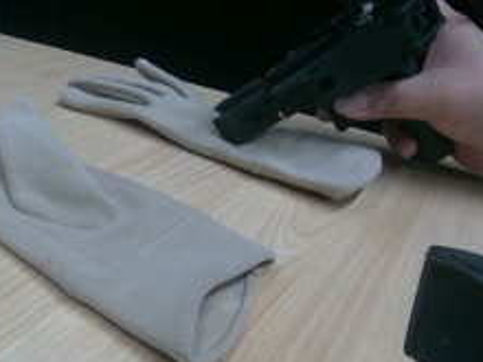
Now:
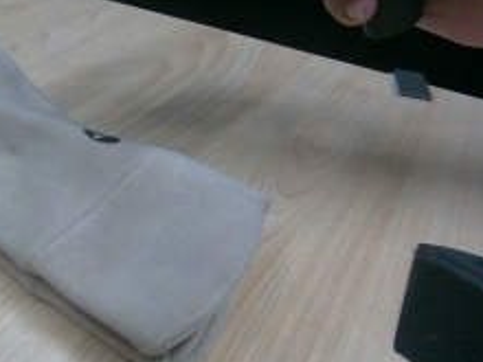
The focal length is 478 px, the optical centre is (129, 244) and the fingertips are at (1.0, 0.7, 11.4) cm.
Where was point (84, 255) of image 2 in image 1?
[117, 283]
